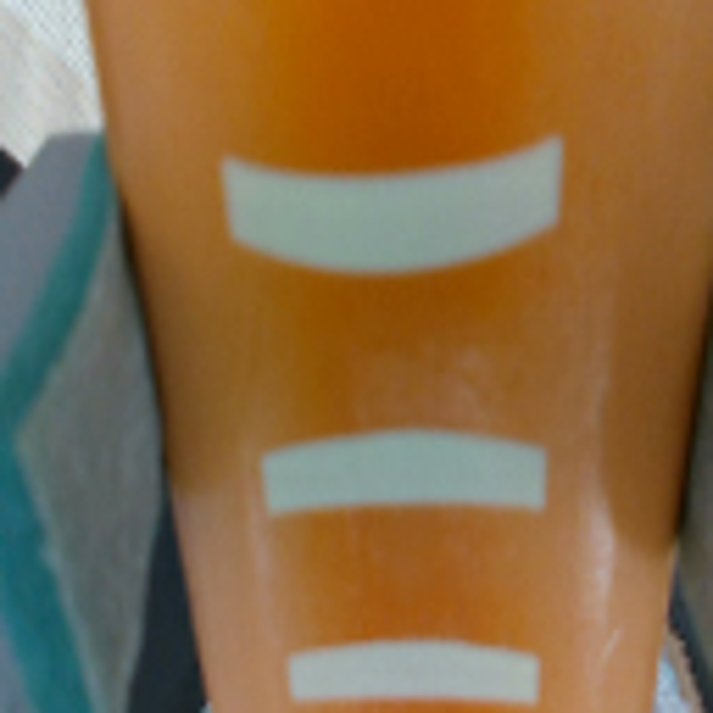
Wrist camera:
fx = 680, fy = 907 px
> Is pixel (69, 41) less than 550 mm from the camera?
Yep.
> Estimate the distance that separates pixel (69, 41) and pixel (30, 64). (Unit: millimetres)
About 15 mm.
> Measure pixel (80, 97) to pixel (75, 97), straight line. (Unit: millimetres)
About 2 mm apart.
